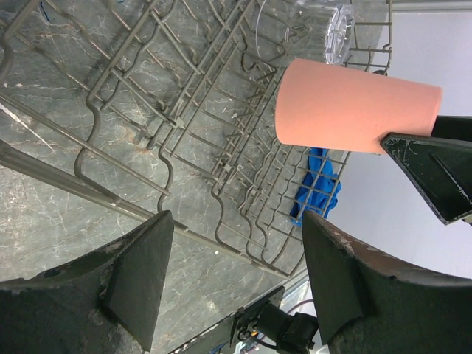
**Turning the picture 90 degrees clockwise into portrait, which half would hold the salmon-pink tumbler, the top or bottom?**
bottom

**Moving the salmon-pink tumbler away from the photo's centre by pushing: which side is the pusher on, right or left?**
left

